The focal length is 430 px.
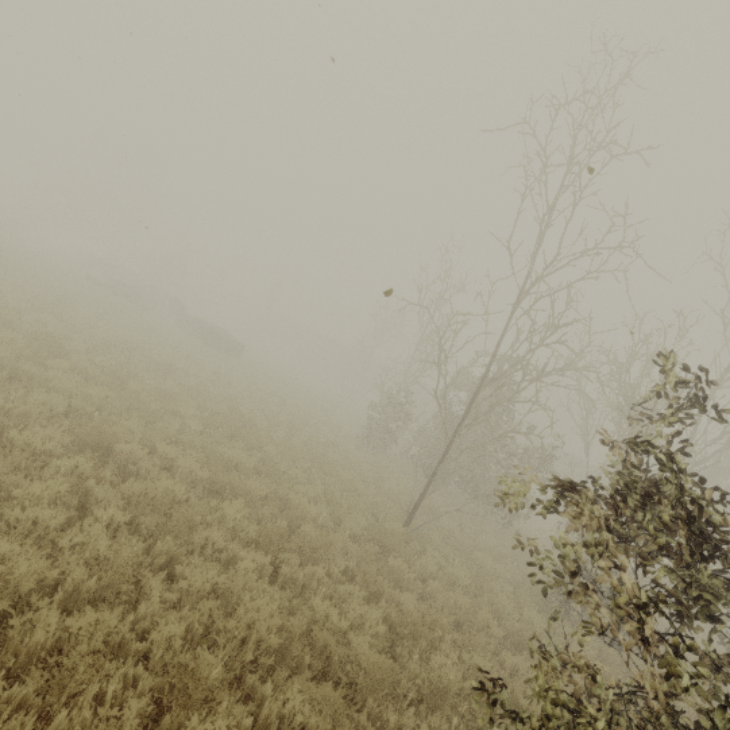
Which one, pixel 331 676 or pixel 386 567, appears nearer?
pixel 331 676

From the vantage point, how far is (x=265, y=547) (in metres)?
7.49

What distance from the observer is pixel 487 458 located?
1933 cm

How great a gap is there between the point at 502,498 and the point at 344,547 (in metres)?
5.53

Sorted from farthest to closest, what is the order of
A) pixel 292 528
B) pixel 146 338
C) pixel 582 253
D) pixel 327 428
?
pixel 327 428
pixel 146 338
pixel 582 253
pixel 292 528

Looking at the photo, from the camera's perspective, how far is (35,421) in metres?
7.01

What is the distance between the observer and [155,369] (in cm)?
1412

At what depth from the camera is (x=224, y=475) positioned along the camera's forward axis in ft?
28.1

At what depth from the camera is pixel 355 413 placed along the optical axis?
112ft

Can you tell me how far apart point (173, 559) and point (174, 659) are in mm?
1825

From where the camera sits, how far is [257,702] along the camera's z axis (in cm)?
474

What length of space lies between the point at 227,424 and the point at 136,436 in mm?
4167

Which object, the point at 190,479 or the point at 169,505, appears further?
the point at 190,479

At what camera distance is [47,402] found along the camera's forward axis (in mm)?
7549

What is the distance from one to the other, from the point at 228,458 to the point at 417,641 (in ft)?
20.0

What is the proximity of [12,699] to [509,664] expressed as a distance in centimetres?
726

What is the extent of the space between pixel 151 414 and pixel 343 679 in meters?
7.05

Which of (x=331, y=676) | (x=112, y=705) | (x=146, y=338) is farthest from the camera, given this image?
(x=146, y=338)

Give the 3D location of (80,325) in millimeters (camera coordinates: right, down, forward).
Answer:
(-10073, -1385, 14576)

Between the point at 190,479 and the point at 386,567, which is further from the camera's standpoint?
the point at 386,567
